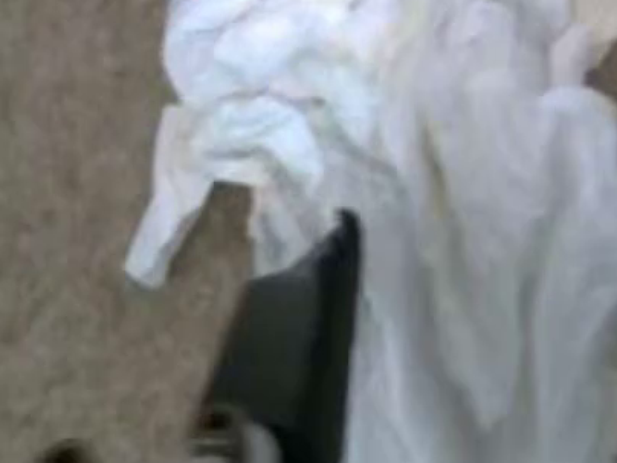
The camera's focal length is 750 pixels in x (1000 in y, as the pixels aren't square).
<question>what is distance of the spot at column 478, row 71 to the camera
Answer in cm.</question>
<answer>10.9 centimeters</answer>
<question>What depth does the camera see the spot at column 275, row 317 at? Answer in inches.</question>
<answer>3.8 inches</answer>
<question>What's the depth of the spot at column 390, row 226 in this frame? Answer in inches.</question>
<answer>4.6 inches</answer>
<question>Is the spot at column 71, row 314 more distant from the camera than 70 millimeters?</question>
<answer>yes</answer>
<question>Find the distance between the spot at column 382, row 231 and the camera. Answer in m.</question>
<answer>0.119 meters</answer>
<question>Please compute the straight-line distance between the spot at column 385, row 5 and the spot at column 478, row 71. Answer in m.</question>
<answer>0.019 meters</answer>
